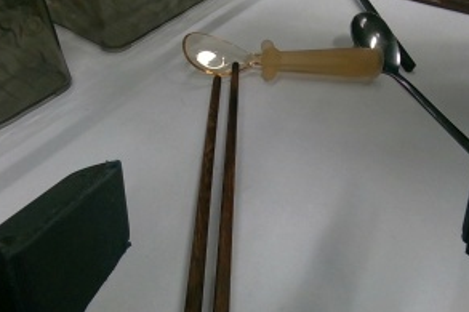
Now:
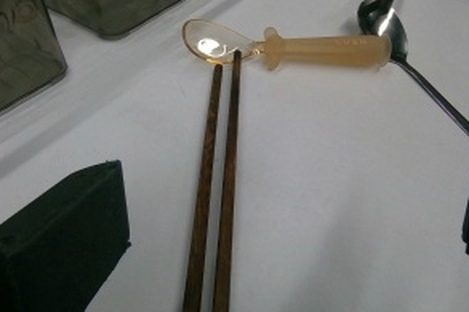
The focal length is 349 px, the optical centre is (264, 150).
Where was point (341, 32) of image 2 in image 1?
[335, 45]
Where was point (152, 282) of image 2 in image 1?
[154, 285]
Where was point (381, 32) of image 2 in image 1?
[374, 45]
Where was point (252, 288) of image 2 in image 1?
[251, 291]
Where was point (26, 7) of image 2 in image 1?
[33, 22]
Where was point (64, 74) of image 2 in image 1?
[68, 85]
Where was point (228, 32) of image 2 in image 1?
[226, 45]
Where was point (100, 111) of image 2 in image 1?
[102, 121]
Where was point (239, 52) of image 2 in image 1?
[237, 63]
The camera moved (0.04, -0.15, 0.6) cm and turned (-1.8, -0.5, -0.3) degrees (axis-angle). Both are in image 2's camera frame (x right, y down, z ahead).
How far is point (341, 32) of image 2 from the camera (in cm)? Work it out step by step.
In image 1: (335, 45)
Lens distortion: small
With the camera's turn undone = (335, 45) rotated by (1.8, 0.5, 0.3) degrees = (339, 33)
Parallax in x = 339 − 341 = -2 px, too small to triangulate
Estimated depth ≈ 25.4 cm
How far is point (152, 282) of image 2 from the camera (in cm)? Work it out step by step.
In image 1: (154, 285)
Lens distortion: small
With the camera's turn undone = (154, 285) rotated by (1.8, 0.5, 0.3) degrees = (158, 272)
Parallax in y = 272 − 282 = -10 px
Pixels from centre = 272 − 150 = 122 px
Depth = (focal length × move down − pixels from centre × move ahead) ÷ parallax = (349 × (-0.15) − 122 × 0.6) ÷ (-10) = (-52.35 − 73.2) ÷ (-10) = -125.55 ÷ (-10) = 12.6 cm
